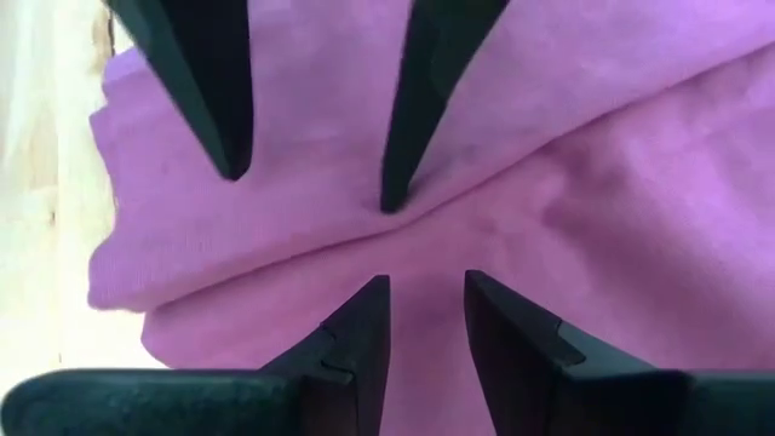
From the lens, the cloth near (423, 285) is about 4.9 inches away.
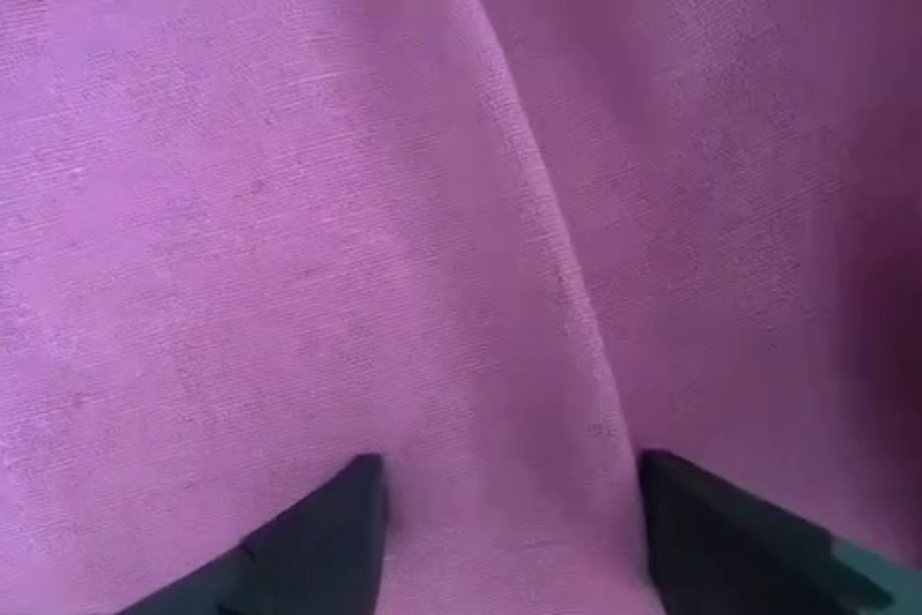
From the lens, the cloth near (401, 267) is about 4.2 inches away.
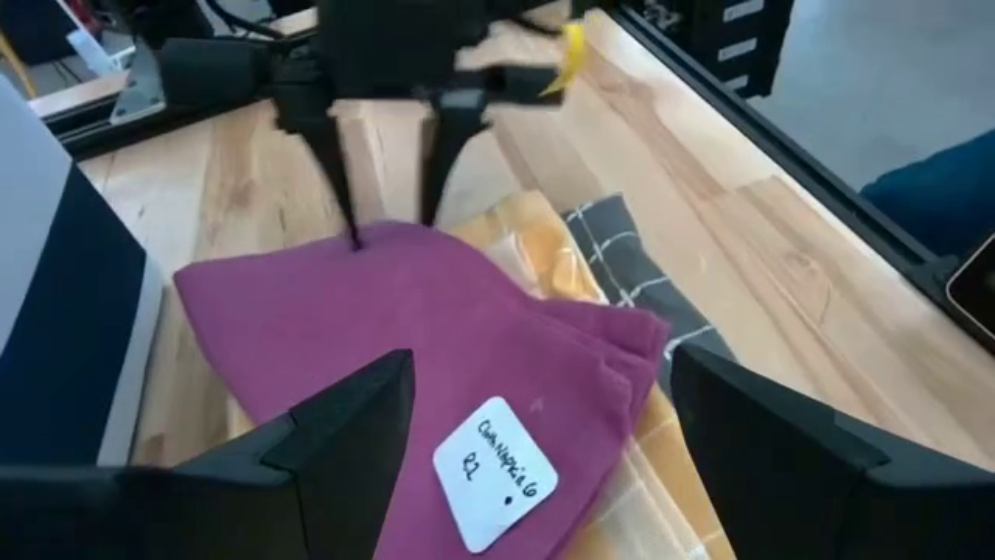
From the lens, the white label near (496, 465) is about 7.7 inches away.
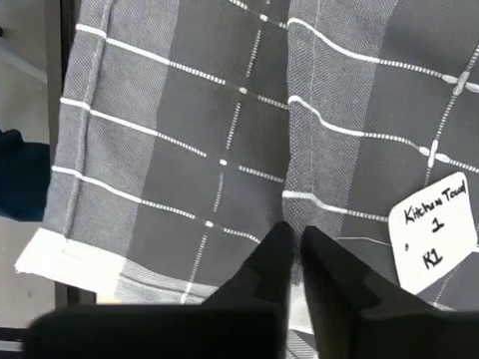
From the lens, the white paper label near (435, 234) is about 5.8 inches away.
